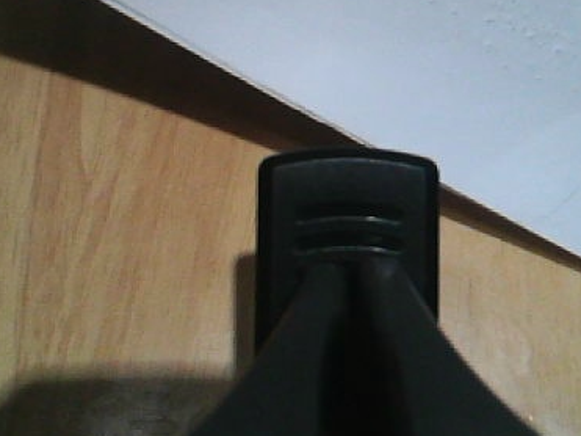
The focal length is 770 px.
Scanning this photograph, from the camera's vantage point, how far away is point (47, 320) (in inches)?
8.55

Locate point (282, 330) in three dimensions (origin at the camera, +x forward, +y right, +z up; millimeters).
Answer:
(96, -1, -13)

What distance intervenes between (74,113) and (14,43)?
0.100 feet

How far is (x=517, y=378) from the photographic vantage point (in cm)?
21.0

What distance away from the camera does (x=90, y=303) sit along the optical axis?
0.218 m

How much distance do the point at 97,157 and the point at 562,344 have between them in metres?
0.141

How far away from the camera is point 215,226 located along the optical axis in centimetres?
22.2

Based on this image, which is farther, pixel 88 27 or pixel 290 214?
pixel 88 27

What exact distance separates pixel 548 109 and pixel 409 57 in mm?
45

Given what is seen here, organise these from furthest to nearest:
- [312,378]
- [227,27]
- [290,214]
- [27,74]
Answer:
[27,74] → [227,27] → [290,214] → [312,378]

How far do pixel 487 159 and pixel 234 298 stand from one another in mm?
81

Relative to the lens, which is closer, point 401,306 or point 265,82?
point 401,306

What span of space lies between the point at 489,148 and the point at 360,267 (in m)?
0.119

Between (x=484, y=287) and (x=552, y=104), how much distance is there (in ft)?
0.195

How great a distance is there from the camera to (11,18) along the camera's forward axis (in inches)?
9.50

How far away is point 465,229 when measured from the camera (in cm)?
21.9

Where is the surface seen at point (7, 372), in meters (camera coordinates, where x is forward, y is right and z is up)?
(0.215, -0.073, -0.039)

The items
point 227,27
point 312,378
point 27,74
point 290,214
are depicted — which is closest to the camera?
point 312,378

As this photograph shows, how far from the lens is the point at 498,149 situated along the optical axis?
22.1 cm

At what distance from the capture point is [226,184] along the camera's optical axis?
0.225 metres

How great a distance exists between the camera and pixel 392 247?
12.9cm

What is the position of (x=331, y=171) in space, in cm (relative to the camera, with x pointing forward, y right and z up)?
(12.9, 0.7, 0.8)

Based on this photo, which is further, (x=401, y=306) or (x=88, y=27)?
(x=88, y=27)
